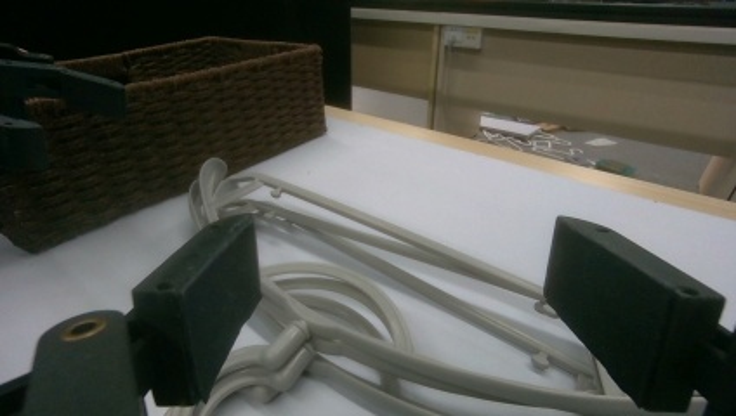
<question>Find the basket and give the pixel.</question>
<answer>(x=172, y=111)</answer>
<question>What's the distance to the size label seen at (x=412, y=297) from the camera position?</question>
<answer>There isn't a size label in this view.</answer>
